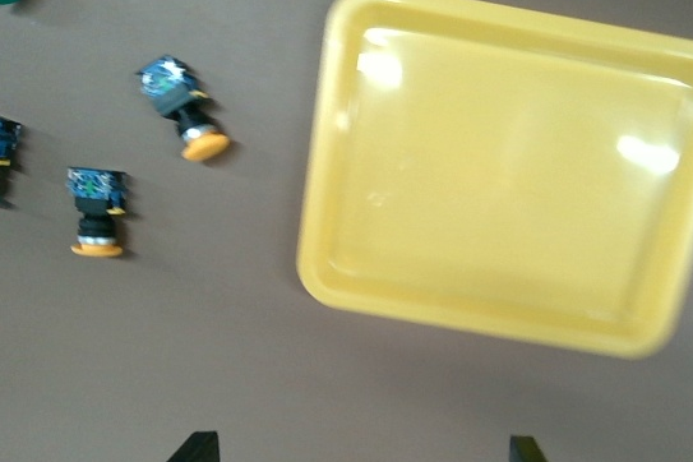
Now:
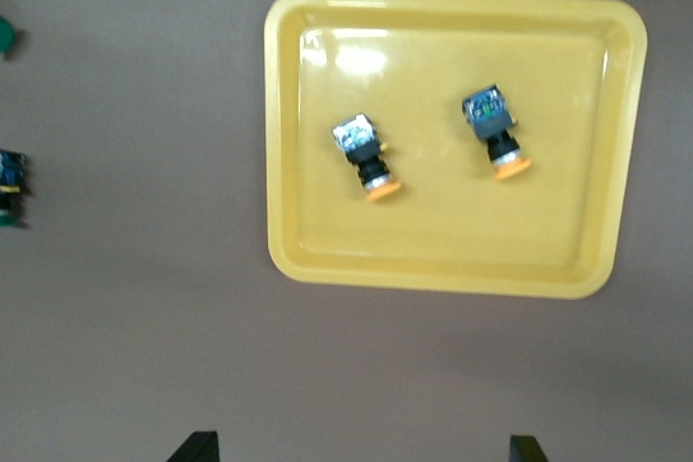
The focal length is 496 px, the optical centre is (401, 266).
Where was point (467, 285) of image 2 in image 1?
[511, 329]
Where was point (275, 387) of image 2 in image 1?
[278, 418]
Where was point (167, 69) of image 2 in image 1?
[205, 50]
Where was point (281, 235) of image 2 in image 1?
[312, 252]
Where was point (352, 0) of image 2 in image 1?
[431, 4]
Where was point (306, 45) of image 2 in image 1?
[367, 47]
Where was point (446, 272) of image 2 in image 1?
[488, 312]
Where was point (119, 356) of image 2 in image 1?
[101, 366]
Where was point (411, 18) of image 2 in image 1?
[490, 33]
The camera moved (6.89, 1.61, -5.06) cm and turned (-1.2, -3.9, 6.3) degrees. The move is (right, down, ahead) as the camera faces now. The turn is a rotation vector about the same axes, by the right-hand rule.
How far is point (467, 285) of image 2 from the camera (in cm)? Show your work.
Same point in image 1: (511, 329)
Lens distortion: small
Without the rotation = (511, 329) rotated by (1.2, 3.9, -6.3) degrees = (553, 305)
Parallax in x = 553 - 467 = 86 px
Pixels from centre = 553 - 401 = 152 px
Depth = (focal length * move right - pixels from centre * move ahead) / parallax = (496 * 6.89 - 152 * (-5.06)) / 86 = (3417.44 - (-769.12)) / 86 = 4186.56 / 86 = 48.7 cm
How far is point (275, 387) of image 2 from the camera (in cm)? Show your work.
Same point in image 1: (278, 418)
Lens distortion: small
Without the rotation = (278, 418) rotated by (1.2, 3.9, -6.3) degrees = (330, 415)
Parallax in x = 330 - 275 = 55 px
Pixels from centre = 330 - 401 = -71 px
Depth = (focal length * move right - pixels from centre * move ahead) / parallax = (496 * 6.89 - (-71) * (-5.06)) / 55 = (3417.44 - 359.26) / 55 = 3058.18 / 55 = 55.6 cm
